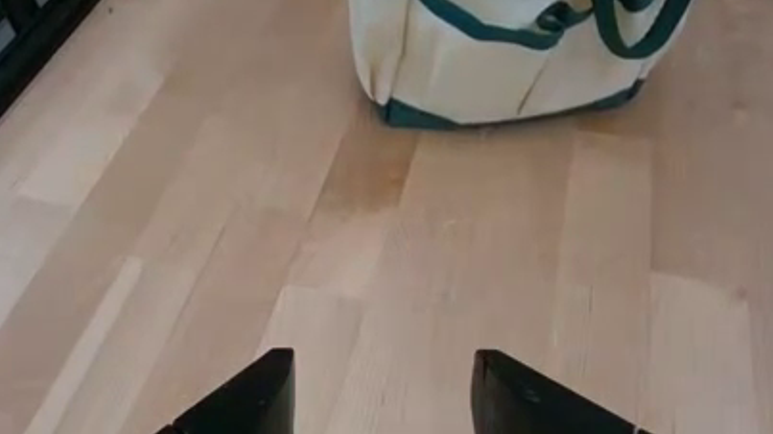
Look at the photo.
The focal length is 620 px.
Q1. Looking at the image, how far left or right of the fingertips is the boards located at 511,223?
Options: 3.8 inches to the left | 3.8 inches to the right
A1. 3.8 inches to the right

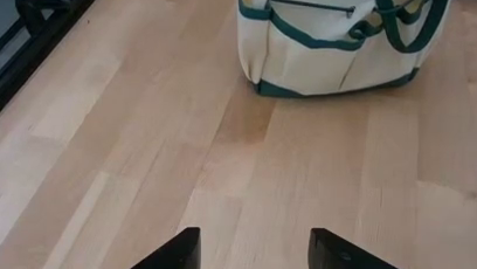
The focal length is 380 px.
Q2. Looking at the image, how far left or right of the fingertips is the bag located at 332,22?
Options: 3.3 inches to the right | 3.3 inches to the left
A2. 3.3 inches to the right

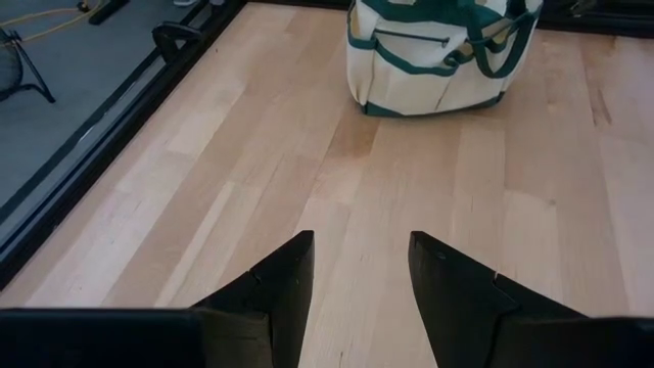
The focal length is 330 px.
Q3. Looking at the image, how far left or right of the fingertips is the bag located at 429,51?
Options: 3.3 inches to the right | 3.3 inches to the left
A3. 3.3 inches to the right

